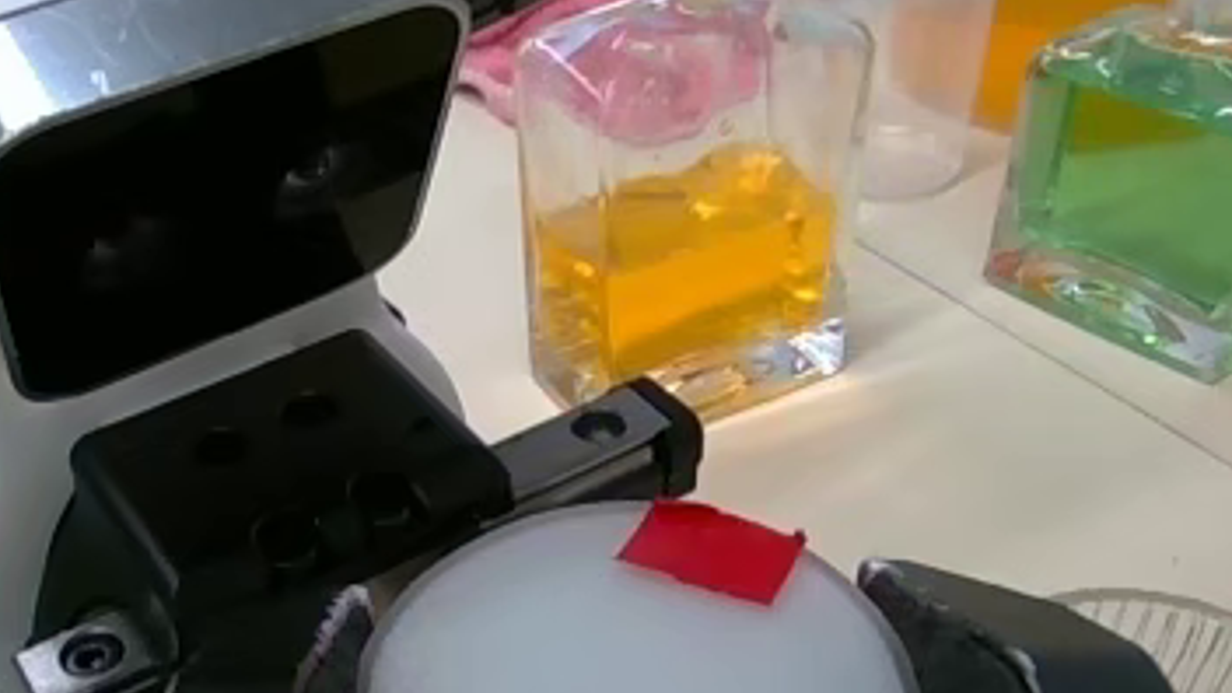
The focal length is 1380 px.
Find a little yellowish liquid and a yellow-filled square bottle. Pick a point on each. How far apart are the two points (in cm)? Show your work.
Little yellowish liquid: at (691, 281), depth ≈ 40.5 cm
Yellow-filled square bottle: at (684, 110), depth ≈ 38.2 cm
Gap across the image ≈ 4.4 cm
Depth gap = 40.5 - 38.2 = 2.3 cm
Straight-line distance = √(gap across the image² + depth gap²) = √(4.4² + 2.3²) = 5.0 cm
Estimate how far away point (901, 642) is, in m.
0.090
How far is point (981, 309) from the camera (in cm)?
47.7
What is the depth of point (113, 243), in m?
0.113
